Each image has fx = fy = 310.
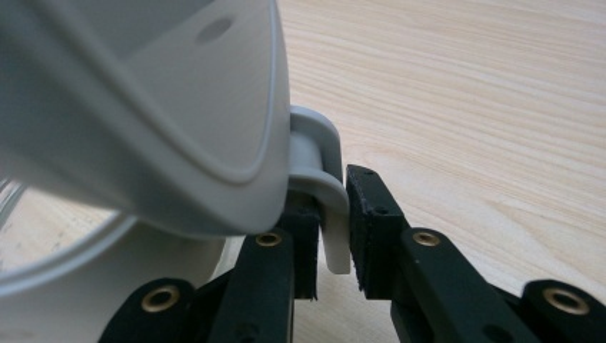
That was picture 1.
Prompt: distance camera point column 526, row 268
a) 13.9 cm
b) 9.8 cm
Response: a

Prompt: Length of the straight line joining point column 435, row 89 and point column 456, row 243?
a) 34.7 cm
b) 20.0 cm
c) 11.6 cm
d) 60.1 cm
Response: c

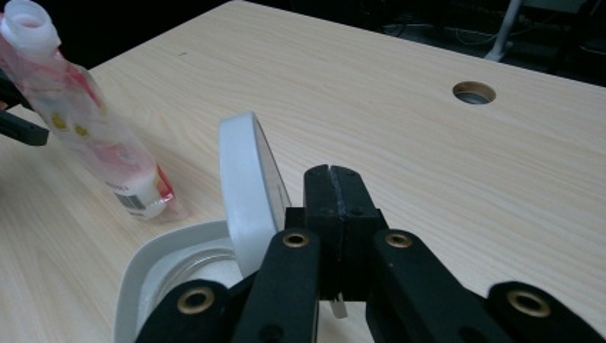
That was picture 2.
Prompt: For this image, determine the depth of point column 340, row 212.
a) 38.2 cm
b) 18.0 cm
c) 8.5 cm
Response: c

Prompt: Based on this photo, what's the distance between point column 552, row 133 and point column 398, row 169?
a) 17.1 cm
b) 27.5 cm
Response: a

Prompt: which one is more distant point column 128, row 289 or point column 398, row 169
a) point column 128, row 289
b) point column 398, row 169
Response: b

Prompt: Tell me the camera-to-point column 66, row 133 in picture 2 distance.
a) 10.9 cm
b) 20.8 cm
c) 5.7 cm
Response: b

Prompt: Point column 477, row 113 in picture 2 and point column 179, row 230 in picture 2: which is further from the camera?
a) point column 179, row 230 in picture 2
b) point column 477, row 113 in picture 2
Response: b

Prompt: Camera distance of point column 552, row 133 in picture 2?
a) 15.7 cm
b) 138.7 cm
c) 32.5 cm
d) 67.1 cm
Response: c

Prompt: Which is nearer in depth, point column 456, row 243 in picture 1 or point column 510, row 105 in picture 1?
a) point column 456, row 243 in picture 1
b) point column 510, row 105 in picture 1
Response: a

